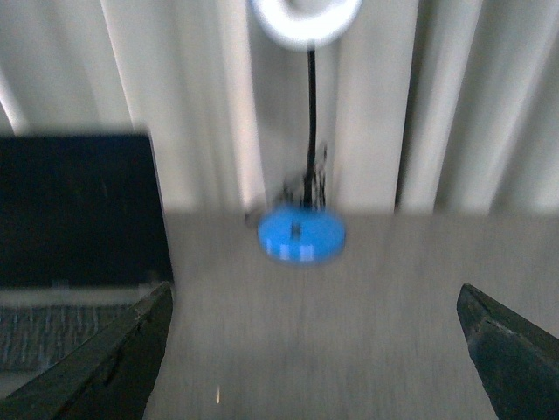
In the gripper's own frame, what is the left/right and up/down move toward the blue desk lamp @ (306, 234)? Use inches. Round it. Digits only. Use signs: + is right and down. (1, 8)
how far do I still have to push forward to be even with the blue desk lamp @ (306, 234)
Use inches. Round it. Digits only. 14
